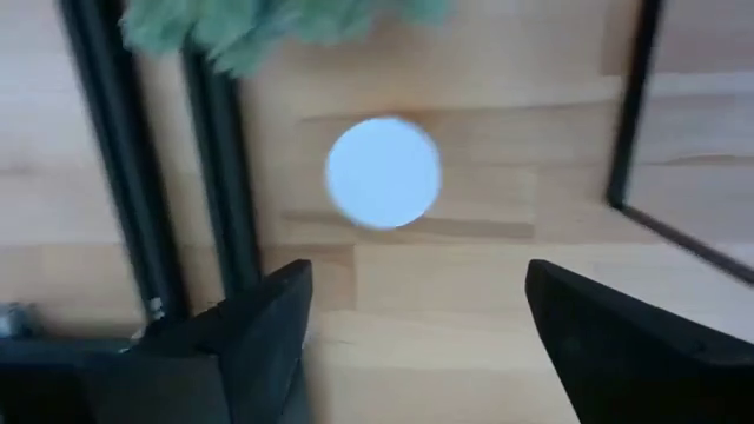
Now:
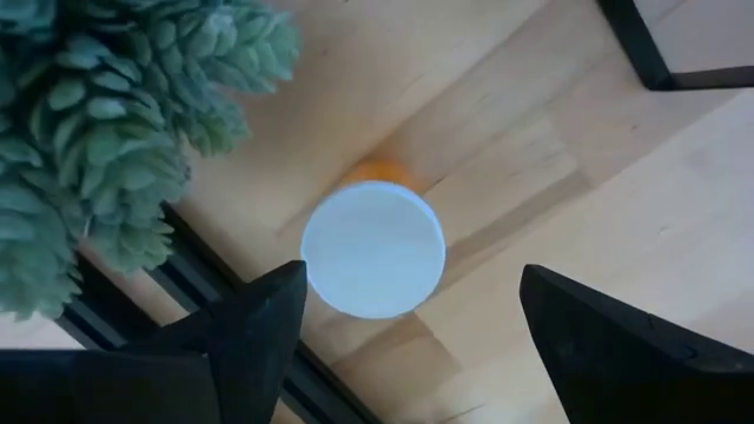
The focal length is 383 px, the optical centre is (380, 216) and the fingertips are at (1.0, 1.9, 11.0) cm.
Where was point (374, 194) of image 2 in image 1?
[410, 141]
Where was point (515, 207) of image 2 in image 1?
[476, 221]
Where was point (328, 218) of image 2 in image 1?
[368, 135]
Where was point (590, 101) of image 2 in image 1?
[567, 185]
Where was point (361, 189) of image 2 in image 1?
[406, 132]
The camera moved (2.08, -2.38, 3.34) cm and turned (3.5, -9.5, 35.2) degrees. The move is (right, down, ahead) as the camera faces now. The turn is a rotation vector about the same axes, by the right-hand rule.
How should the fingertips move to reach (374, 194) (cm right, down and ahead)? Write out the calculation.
Same point in image 1: (410, 141)
Lens distortion: small
Corrected for the turn = (410, 141) rotated by (-3.5, 9.5, -35.2) degrees = (428, 140)
Parallax in x = 428 − 374 = 54 px
Pixels from centre = 428 − 380 = 48 px
Depth = (focal length × move right − pixels from centre × move ahead) / parallax = (383 × 2.08 − 48 × 3.34) / 54 = (796.64 − 160.32) / 54 = 636.32 / 54 = 11.8 cm
Right of the camera = (x − centre x) × depth / focal length = (374 − 380) × 11.8 / 383 = -0.2 cm
Down from the camera = (y − centre y) × depth / focal length = (194 − 216) × 11.8 / 383 = -0.7 cm
Offset = (right, down, depth) − fingertips = (-0.2, -0.7, 11.8) − (1.0, 1.9, 11.0) = (-1.2, -2.6, 0.8) cm
Between the fingers? no
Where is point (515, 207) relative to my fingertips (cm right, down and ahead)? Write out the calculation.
Same point in image 1: (476, 221)
Lens distortion: small
Corrected for the turn = (476, 221) rotated by (-3.5, 9.5, -35.2) degrees = (534, 165)
Parallax in y = 165 − 207 = -42 px
Pixels from centre = 165 − 216 = -51 px
Depth = (focal length × move down − pixels from centre × move ahead) / parallax = (383 × (-2.38) − (-51) × 3.34) / (-42) = (-911.54 − (-170.34)) / (-42) = -741.2 / (-42) = 17.6 cm
Right of the camera = (x − centre x) × depth / focal length = (515 − 380) × 17.6 / 383 = 6.2 cm
Down from the camera = (y − centre y) × depth / focal length = (207 − 216) × 17.6 / 383 = -0.4 cm
Offset = (right, down, depth) − fingertips = (6.2, -0.4, 17.6) − (1.0, 1.9, 11.0) = (5.2, -2.3, 6.6) cm
Between the fingers? no
